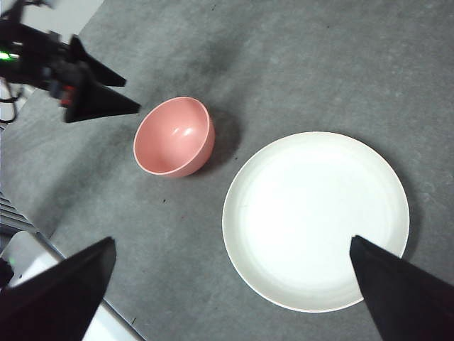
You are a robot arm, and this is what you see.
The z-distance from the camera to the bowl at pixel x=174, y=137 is 48.6 centimetres.
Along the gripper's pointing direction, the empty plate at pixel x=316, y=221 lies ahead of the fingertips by 21.5 centimetres.
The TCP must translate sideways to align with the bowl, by 8.9 centimetres to the left.
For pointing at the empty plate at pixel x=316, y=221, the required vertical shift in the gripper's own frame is down.
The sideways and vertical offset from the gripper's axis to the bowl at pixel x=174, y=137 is 8.9 centimetres to the left and 5.8 centimetres down.
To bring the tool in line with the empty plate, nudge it right.
